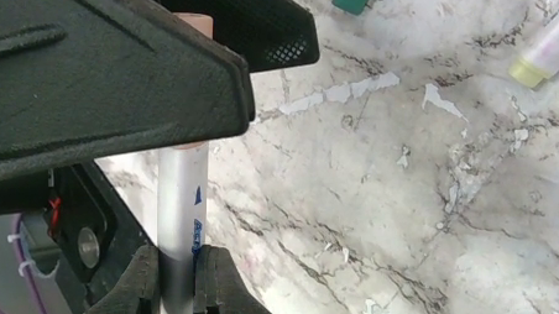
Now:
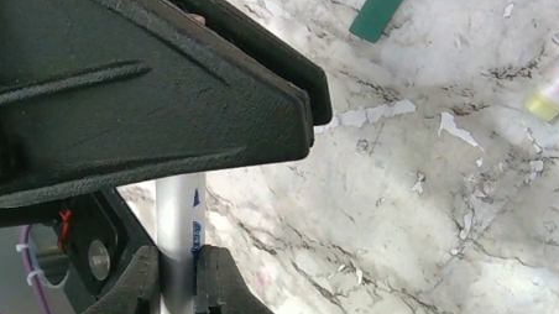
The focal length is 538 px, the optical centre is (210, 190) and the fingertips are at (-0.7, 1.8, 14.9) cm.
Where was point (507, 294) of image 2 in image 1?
[493, 268]
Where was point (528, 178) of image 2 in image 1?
[513, 148]
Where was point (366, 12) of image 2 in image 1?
out of view
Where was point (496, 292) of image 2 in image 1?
[482, 265]
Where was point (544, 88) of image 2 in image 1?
[527, 53]
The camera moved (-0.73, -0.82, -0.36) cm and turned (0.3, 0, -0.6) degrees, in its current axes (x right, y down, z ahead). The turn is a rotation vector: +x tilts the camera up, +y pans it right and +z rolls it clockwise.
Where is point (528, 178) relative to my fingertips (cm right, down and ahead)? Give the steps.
In image 1: (513, 148)
Lens distortion: small
With the camera's turn undone = (513, 148) rotated by (-0.3, 0, 0.6) degrees = (513, 154)
Parallax in y = 154 - 178 = -24 px
Pixels from centre = 154 - 190 = -36 px
Depth = (focal length * move down - pixels from centre * move ahead) / parallax = (538 * (-0.82) - (-36) * (-0.36)) / (-24) = (-441.16 - 12.96) / (-24) = -454.12 / (-24) = 18.9 cm
Right of the camera = (x - centre x) * depth / focal length = (528 - 210) * 18.9 / 538 = 11.2 cm
Down from the camera = (y - centre y) * depth / focal length = (178 - 190) * 18.9 / 538 = -0.4 cm
From the fingertips = (right, down, depth) - fingertips = (11.2, -0.4, 18.9) - (-0.7, 1.8, 14.9) = (11.9, -2.2, 4.0) cm
If I closed now, would that point be between the fingertips? no
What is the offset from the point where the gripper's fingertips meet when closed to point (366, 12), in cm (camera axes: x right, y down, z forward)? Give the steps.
In image 1: out of view, so can't triangulate
Depth by eye ≈ 21.7 cm
Right of the camera = (x - centre x) * depth / focal length = (366 - 210) * 21.7 / 538 = 6.3 cm
Down from the camera = (y - centre y) * depth / focal length = (12 - 190) * 21.7 / 538 = -7.2 cm
From the fingertips = (right, down, depth) - fingertips = (6.3, -7.2, 21.7) - (-0.7, 1.8, 14.9) = (7.0, -9.0, 6.8) cm
If I closed now, would that point be between the fingertips? no
